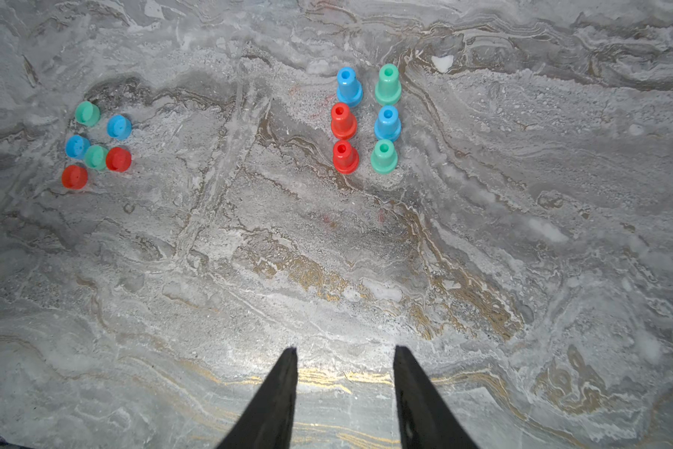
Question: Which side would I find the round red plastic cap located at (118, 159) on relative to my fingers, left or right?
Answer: left

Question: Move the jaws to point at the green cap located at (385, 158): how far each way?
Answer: right 3.0 centimeters, up 3.5 centimeters

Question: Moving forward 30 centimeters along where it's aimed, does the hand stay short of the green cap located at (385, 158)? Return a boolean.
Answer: false

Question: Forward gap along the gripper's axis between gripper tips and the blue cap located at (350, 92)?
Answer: 20.3 centimeters

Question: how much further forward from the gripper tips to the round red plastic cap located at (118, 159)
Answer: 21.9 centimeters

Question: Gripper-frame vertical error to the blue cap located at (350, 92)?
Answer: up 8.1 centimeters

